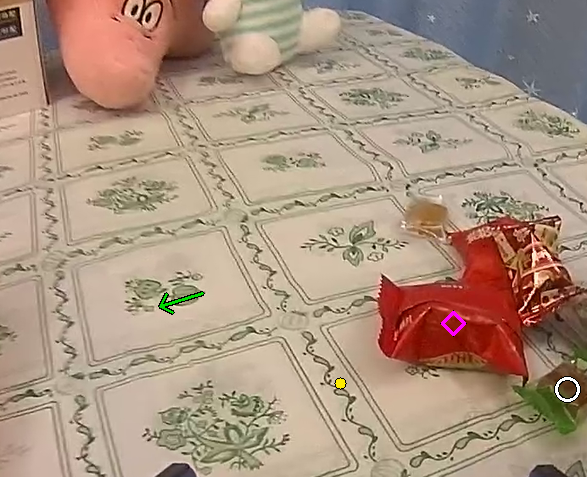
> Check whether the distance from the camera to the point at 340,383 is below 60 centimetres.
yes
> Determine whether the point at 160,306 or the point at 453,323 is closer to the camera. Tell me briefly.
The point at 453,323 sits closer.
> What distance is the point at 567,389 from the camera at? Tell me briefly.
22.6 centimetres from the camera.
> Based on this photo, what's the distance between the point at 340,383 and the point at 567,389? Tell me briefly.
About 9.1 centimetres, straight-line.
